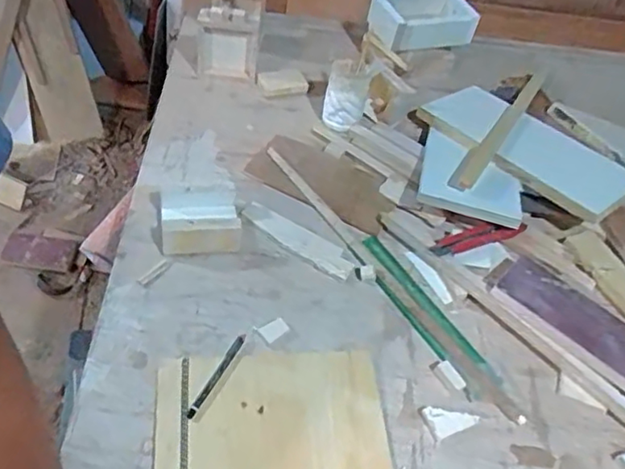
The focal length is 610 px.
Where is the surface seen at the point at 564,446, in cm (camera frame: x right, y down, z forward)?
(28.7, 24.1, 71.2)

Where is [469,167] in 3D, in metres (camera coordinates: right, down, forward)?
(0.218, -0.093, 0.859)

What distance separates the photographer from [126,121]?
6.751 feet

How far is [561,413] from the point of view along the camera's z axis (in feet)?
2.416

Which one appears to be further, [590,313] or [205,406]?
[590,313]

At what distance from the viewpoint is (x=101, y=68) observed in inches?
85.72

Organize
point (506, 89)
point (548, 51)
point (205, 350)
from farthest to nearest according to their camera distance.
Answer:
1. point (548, 51)
2. point (506, 89)
3. point (205, 350)

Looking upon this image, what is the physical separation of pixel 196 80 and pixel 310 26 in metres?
0.276

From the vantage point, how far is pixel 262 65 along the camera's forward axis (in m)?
1.119

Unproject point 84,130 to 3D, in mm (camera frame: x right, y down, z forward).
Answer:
(-764, -347, 1982)

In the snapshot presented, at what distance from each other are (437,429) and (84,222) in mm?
1399

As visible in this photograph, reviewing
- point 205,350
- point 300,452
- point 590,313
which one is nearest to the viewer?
point 300,452

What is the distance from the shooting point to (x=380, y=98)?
3.401 ft

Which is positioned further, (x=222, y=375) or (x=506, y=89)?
(x=506, y=89)

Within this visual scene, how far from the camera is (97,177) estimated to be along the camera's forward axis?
1913mm

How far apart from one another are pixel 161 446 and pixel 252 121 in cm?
56.0

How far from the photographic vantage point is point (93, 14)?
2.138 m

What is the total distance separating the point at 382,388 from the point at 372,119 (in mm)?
484

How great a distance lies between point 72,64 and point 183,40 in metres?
1.011

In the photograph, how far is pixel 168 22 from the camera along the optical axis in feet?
6.584

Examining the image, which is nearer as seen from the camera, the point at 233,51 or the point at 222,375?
the point at 222,375

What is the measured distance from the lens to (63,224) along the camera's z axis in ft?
5.756

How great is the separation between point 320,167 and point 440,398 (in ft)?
1.304
